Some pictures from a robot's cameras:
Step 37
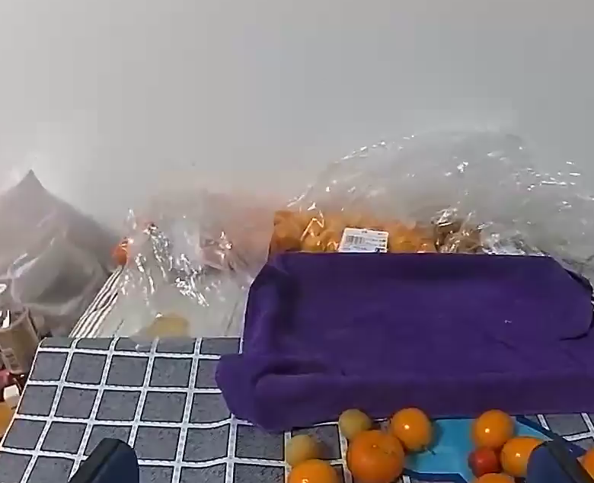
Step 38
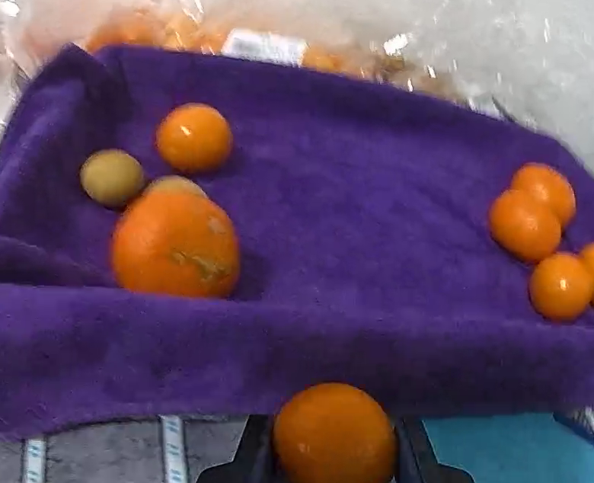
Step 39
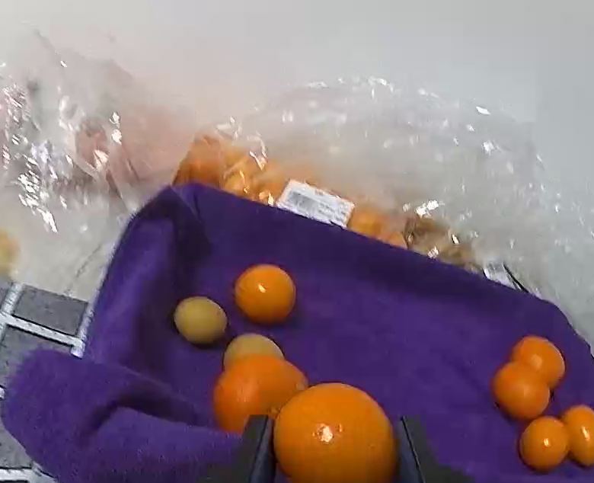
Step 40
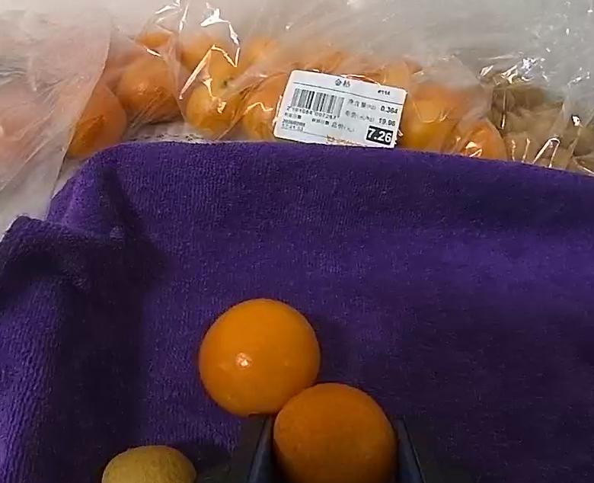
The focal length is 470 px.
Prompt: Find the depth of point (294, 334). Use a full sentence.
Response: Seen from the camera, point (294, 334) lies at a depth of 4.8 inches.

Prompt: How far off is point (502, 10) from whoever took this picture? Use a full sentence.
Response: By my estimate, point (502, 10) is 9.2 inches from the camera.

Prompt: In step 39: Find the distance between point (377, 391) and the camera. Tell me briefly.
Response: The camera sees point (377, 391) at a depth of 9.5 inches.

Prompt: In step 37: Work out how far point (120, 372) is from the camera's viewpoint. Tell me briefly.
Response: Measured from the camera, point (120, 372) is 15.5 inches away.

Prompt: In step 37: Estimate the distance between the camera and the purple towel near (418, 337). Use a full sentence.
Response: The range from the camera to the purple towel near (418, 337) is 16.8 inches.

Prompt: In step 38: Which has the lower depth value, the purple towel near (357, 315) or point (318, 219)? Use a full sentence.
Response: Of the two, the purple towel near (357, 315) and point (318, 219), the one nearest the camera is the purple towel near (357, 315).

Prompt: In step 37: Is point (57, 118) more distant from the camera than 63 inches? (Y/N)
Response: N

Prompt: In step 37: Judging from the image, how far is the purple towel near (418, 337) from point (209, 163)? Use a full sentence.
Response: The vector from the purple towel near (418, 337) to point (209, 163) has a length of 15.4 inches.

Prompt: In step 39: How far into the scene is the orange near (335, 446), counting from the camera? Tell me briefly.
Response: The camera depth at the orange near (335, 446) is 3.8 inches.

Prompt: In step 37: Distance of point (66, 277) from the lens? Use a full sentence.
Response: The distance between the camera and point (66, 277) comes out to 24.6 inches.

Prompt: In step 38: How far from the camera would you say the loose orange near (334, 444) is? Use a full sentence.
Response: Seen from the camera, the loose orange near (334, 444) lies at a depth of 3.9 inches.

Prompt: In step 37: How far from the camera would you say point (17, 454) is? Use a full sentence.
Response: The estimated depth of point (17, 454) from the camera is 12.1 inches.

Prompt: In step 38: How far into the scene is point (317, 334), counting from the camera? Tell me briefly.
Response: The camera is separated from point (317, 334) by 4.7 inches.

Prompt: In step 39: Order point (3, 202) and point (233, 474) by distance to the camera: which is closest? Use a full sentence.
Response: Comparing how far point (3, 202) and point (233, 474) are from the camera, the nearer is point (233, 474).

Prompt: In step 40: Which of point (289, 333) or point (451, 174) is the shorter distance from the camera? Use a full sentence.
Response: Point (289, 333) and point (451, 174) differ in depth, and the closer of them is point (289, 333).

